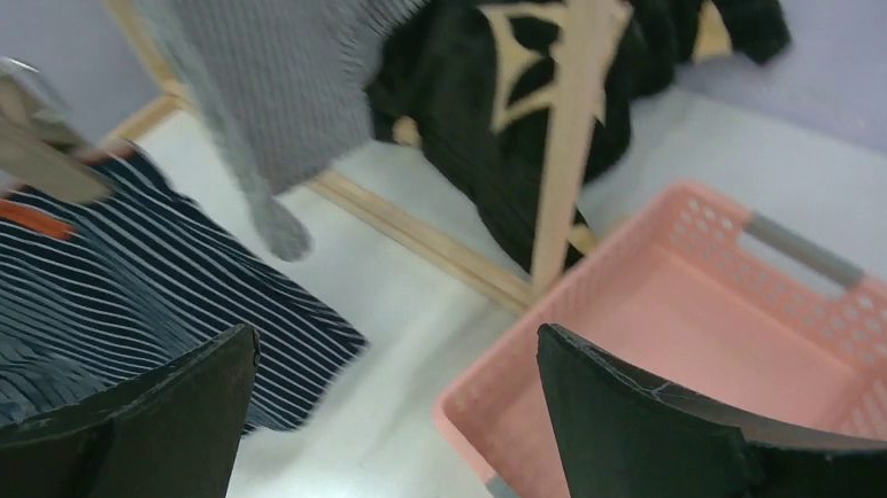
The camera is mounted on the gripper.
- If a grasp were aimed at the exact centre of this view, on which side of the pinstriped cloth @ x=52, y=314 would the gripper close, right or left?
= right
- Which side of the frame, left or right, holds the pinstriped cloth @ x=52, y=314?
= left
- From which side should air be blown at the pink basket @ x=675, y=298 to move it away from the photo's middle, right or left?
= left
